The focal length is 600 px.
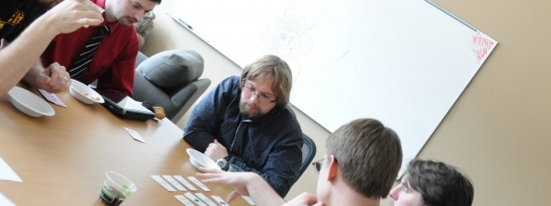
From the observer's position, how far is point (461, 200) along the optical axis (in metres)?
2.17

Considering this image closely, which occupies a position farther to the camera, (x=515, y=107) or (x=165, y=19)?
(x=165, y=19)

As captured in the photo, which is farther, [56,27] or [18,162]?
[56,27]

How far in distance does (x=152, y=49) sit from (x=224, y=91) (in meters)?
1.91

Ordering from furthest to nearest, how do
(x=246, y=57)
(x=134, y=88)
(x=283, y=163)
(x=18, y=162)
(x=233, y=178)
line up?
(x=246, y=57) > (x=134, y=88) > (x=283, y=163) > (x=233, y=178) > (x=18, y=162)

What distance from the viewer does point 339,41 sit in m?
4.21

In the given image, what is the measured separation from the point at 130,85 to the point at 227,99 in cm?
49

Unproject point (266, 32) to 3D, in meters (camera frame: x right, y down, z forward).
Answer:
(-0.07, -0.52, 4.41)

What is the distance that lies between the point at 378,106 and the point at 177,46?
1.62 meters

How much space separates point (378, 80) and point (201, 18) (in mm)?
1444

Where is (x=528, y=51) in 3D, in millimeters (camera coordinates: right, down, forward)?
(1582, -323, 3815)

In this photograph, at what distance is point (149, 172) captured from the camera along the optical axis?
75.4 inches

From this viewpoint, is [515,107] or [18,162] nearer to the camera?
[18,162]

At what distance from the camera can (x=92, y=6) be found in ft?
5.72

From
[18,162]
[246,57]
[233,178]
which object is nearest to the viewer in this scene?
[18,162]

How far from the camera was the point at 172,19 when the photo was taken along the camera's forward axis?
15.3ft

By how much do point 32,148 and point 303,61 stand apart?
9.72ft

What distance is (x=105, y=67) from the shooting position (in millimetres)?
2867

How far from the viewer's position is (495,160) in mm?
3850

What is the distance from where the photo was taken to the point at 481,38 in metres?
3.89

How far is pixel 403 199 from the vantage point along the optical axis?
2.22m

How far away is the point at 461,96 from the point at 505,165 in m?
0.52

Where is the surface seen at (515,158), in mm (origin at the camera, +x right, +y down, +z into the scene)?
(1506, 348, 3818)
